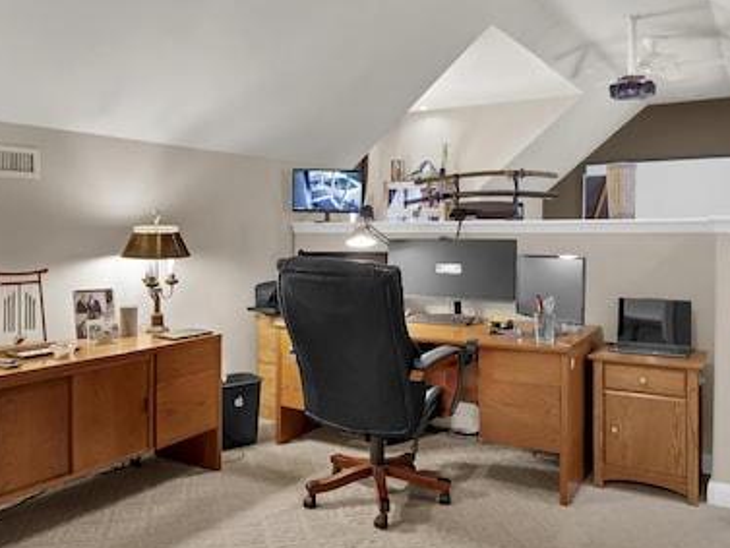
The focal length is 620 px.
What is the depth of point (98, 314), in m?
3.162
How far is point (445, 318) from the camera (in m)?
3.536
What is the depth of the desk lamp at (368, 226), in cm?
410.5
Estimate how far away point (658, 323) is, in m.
3.035
